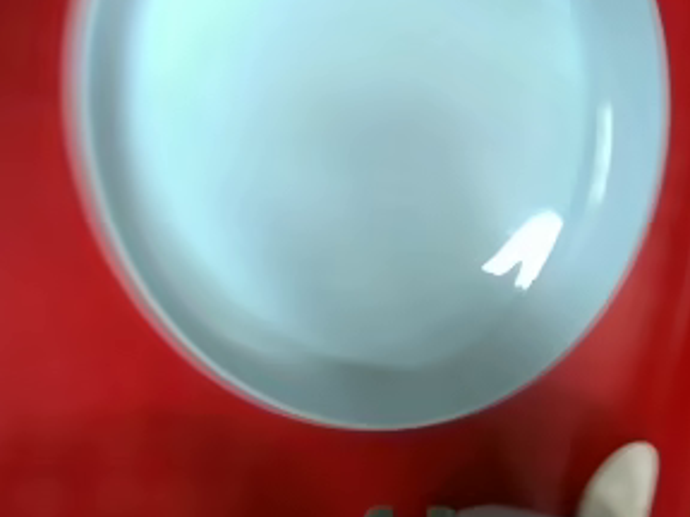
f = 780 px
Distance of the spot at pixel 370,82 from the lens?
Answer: 22.9 cm
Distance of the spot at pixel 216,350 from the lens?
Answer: 21.2 cm
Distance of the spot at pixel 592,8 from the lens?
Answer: 24.9 cm
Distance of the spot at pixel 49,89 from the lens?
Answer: 20.0 cm
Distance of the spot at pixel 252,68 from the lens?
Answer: 21.6 cm
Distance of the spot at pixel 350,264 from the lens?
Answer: 23.4 cm
